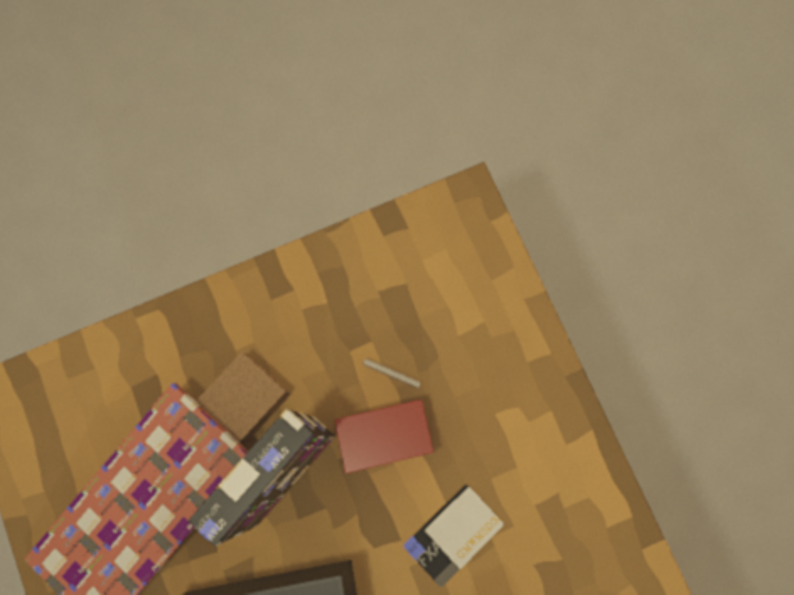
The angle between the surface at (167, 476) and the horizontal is 11°.
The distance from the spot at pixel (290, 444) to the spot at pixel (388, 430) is 13cm.
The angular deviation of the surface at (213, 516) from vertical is 90°.
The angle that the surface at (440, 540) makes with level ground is 0°.
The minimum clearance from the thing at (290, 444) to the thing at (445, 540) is 12cm.
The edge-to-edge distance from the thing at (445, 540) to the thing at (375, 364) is 11cm.
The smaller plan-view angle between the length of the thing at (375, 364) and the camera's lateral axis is 24°.
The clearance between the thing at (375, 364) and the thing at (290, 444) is 7cm.
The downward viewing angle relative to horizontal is 79°.
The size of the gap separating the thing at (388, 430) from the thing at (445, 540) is 4cm.
